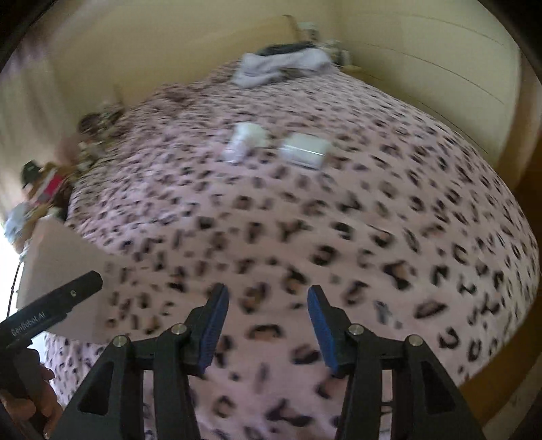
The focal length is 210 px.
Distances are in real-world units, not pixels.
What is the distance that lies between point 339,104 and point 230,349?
2.185 ft

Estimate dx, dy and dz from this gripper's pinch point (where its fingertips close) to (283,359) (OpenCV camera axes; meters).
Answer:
(0.018, 0.112, 0.085)

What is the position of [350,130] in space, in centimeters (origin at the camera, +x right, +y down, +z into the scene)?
(19.1, -23.7, 40.9)

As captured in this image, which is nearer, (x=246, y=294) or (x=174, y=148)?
(x=246, y=294)

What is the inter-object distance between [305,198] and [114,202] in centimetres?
56.7

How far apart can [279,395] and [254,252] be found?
201 millimetres

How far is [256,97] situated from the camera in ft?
2.422

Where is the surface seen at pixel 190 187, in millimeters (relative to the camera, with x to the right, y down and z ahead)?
(-165, -101, 427)

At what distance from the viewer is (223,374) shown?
0.216m

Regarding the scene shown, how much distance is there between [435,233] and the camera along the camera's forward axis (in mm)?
245

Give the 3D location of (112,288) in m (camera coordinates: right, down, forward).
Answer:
(-0.327, 0.116, 0.345)

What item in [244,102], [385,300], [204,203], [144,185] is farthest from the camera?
[244,102]

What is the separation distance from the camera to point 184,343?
71mm

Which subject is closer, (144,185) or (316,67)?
(144,185)

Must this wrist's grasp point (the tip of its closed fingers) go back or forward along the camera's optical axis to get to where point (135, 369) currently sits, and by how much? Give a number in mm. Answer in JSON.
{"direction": "back", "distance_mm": 71}

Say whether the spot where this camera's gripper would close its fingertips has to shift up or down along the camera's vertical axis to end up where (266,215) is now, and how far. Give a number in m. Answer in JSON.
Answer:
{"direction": "up", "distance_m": 0.066}

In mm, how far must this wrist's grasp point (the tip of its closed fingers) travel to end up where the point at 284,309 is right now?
137

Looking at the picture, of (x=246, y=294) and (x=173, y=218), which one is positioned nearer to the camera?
(x=246, y=294)

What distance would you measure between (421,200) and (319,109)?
0.405 meters

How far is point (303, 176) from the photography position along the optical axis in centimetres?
35.8

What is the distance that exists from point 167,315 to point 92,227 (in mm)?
456

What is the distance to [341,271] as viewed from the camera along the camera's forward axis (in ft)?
0.841

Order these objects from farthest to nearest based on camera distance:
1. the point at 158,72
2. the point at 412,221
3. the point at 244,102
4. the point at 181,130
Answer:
1. the point at 158,72
2. the point at 244,102
3. the point at 181,130
4. the point at 412,221

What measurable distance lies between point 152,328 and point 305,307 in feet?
0.802

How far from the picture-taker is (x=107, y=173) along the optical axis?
0.743 metres

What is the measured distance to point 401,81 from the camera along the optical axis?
34.60 inches

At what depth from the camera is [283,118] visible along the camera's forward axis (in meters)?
0.523
